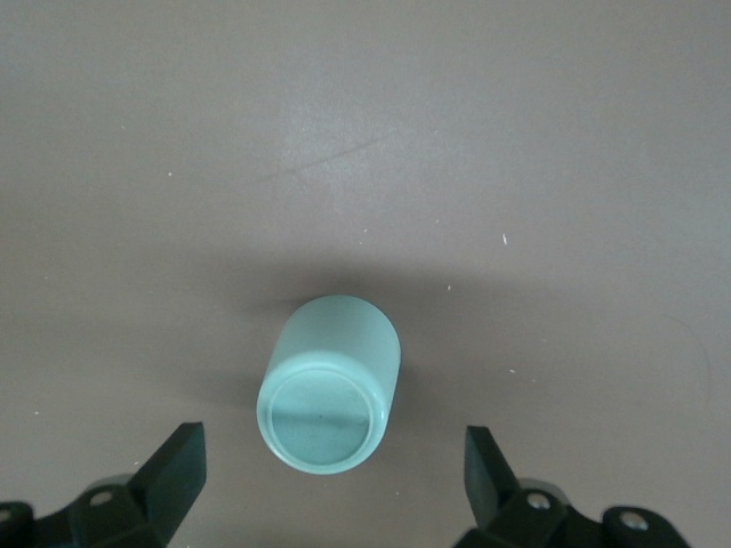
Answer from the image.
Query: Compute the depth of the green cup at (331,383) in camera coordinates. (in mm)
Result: 182 mm.
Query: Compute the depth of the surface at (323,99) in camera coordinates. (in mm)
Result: 244 mm.
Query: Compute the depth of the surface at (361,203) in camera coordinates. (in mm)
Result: 252 mm.
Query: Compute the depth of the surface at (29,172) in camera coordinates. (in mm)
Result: 255 mm.
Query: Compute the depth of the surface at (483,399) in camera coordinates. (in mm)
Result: 266 mm.
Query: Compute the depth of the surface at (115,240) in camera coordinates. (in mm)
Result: 259 mm.
